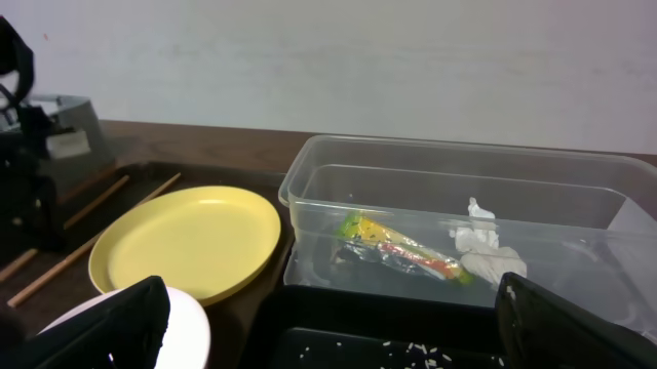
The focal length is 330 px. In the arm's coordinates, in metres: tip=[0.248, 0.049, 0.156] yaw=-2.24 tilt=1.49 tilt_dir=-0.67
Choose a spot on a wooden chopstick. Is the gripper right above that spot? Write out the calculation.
Wooden chopstick: pixel (60, 267)
Where the gripper would land: below the picture
Error right in the picture ≈ -0.270 m
Error up in the picture ≈ 0.178 m
Picture right, in the arm's axes = (cos(yaw), sin(yaw)) = (cos(-2.24), sin(-2.24)) = (-0.620, -0.784)
Picture up, in the arm's axes = (-sin(yaw), cos(yaw)) = (0.784, -0.620)
Move = error right · picture right + error up · picture up = -0.270 · (-0.620, -0.784) + 0.178 · (0.784, -0.620) = (0.307, 0.101) m
Goal = tip + move = (0.248, 0.049) + (0.307, 0.101) = (0.555, 0.150) m
Distance to move = √(0.307² + 0.101²) = 0.323 m
Lined up (within 0.02 m)? 0.323 ≥ 0.02, so no
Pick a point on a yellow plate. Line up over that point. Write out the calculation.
Yellow plate: pixel (197, 239)
Where the gripper would land: below the picture
Error right in the picture ≈ -0.146 m
Error up in the picture ≈ 0.220 m
Picture right, in the arm's axes = (cos(yaw), sin(yaw)) = (cos(-2.24), sin(-2.24)) = (-0.620, -0.784)
Picture up, in the arm's axes = (-sin(yaw), cos(yaw)) = (0.784, -0.620)
Move = error right · picture right + error up · picture up = -0.146 · (-0.620, -0.784) + 0.220 · (0.784, -0.620) = (0.263, -0.022) m
Goal = tip + move = (0.248, 0.049) + (0.263, -0.022) = (0.511, 0.027) m
Distance to move = √(0.263² + (-0.022)²) = 0.264 m
Lined up to begin with (within 0.02 m)? 0.264 ≥ 0.02, so no
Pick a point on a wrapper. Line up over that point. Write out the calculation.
Wrapper: pixel (375, 241)
Where the gripper would land: below the picture
Error right in the picture ≈ 0.037 m
Error up in the picture ≈ 0.153 m
Picture right, in the arm's axes = (cos(yaw), sin(yaw)) = (cos(-2.24), sin(-2.24)) = (-0.620, -0.784)
Picture up, in the arm's axes = (-sin(yaw), cos(yaw)) = (0.784, -0.620)
Move = error right · picture right + error up · picture up = 0.037 · (-0.620, -0.784) + 0.153 · (0.784, -0.620) = (0.097, -0.124) m
Goal = tip + move = (0.248, 0.049) + (0.097, -0.124) = (0.345, -0.075) m
Distance to move = √(0.097² + (-0.124)²) = 0.157 m
Lined up to begin with (within 0.02 m)? 0.157 ≥ 0.02, so no
